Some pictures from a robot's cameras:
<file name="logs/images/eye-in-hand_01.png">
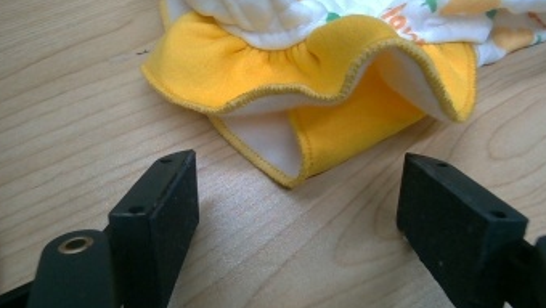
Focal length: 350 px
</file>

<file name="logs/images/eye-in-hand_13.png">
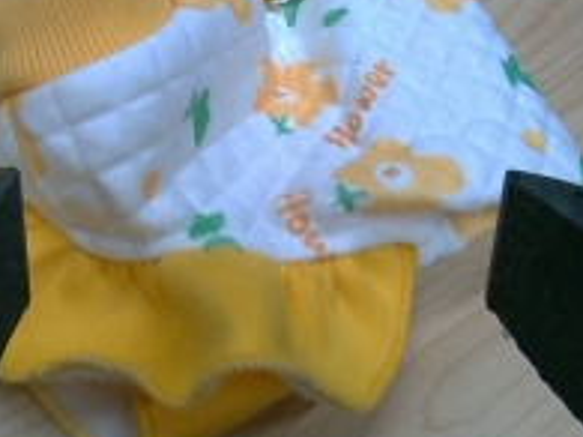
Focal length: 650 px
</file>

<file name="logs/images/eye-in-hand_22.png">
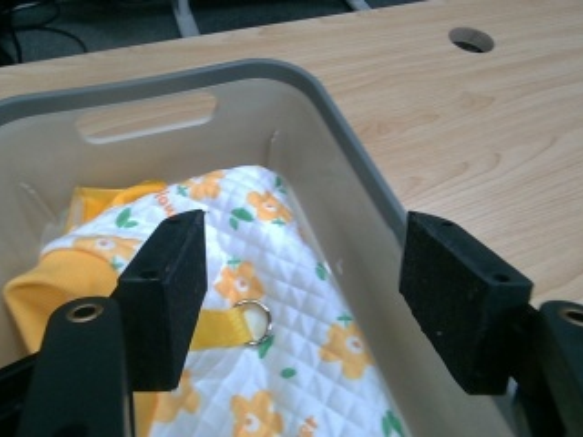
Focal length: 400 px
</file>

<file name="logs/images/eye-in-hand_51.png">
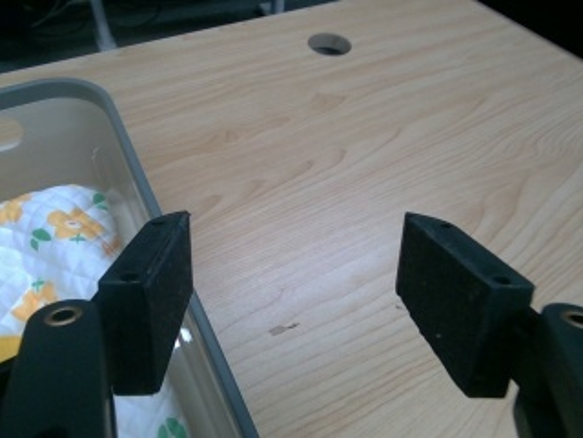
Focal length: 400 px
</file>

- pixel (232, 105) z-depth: 37 centimetres
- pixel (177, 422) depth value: 17 centimetres
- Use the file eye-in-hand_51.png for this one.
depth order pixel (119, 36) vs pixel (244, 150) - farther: Pixel (119, 36)
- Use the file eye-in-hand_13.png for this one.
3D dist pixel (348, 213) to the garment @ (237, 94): 4 centimetres
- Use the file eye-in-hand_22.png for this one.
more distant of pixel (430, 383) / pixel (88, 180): Pixel (88, 180)
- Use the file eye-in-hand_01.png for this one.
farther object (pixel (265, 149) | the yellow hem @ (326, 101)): Pixel (265, 149)
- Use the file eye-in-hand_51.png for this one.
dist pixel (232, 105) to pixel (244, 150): 6 centimetres
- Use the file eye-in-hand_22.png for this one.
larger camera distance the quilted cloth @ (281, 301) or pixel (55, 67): Pixel (55, 67)
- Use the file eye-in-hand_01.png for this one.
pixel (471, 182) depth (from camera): 8 centimetres
